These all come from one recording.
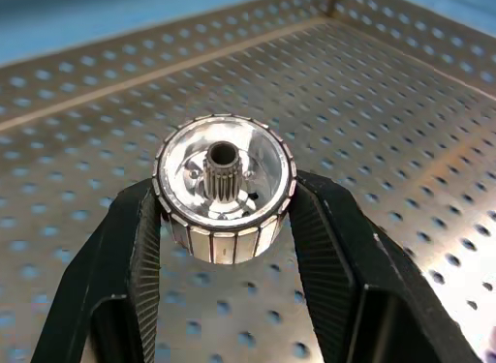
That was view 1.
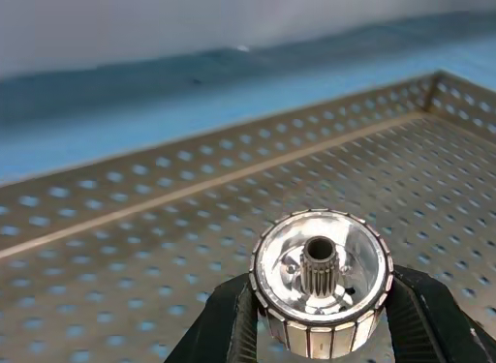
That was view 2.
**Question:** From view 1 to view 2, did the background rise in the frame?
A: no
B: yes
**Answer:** A

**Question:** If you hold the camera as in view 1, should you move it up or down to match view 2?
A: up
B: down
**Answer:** A

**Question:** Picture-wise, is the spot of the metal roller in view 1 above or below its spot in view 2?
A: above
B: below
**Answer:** A

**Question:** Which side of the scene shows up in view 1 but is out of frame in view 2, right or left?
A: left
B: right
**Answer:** B

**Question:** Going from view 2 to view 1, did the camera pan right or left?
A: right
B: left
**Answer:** A

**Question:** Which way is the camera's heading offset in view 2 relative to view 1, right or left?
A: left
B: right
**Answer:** A

